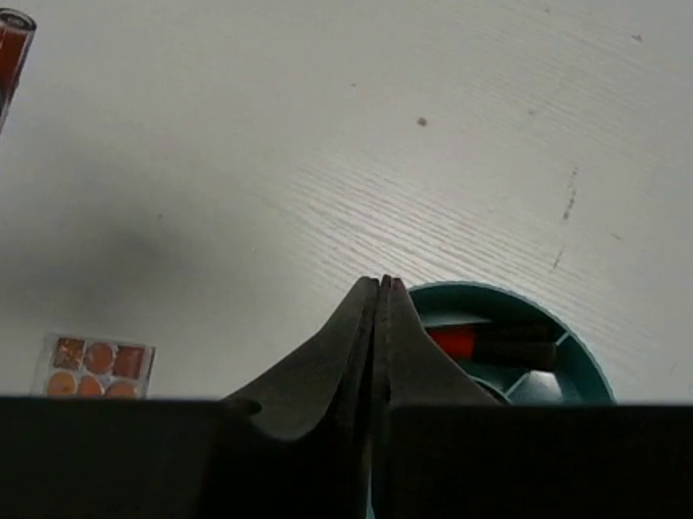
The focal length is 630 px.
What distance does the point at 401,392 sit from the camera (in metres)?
0.082

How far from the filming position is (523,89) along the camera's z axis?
0.410 metres

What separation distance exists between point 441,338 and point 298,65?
24.1 cm

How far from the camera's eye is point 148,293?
426 mm

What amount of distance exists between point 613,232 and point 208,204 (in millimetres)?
265

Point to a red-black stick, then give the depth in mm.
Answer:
[496,344], 287 mm

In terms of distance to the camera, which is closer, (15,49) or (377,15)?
(15,49)

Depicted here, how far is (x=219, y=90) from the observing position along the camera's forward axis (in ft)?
1.476

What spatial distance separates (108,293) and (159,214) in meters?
0.061

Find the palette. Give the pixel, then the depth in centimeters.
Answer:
[98, 363], 41.8 centimeters

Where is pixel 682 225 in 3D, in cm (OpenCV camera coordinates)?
(20.9, -2.1, 37.3)

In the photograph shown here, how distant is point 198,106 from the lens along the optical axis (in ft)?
1.475

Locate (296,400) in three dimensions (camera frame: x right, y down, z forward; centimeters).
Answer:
(-0.6, 1.8, 8.0)

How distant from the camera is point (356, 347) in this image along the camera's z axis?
4.04 inches

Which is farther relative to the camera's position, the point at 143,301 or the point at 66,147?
the point at 66,147

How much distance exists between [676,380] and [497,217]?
0.143m

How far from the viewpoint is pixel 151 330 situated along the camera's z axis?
42.0 cm

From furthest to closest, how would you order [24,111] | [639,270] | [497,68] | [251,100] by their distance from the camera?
[24,111] → [251,100] → [497,68] → [639,270]

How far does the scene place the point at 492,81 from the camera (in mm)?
415
